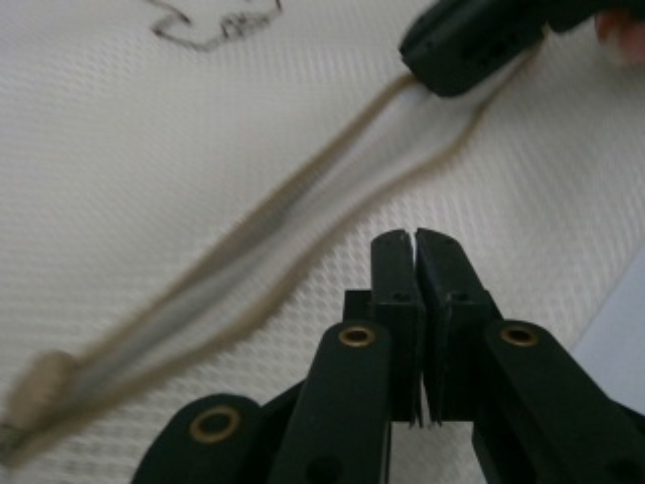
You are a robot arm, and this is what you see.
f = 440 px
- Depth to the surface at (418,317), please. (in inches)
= 3.0
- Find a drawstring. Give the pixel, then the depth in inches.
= (271,224), 5.4in
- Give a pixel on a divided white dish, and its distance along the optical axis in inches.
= not in the image
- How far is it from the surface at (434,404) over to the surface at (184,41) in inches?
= 6.9
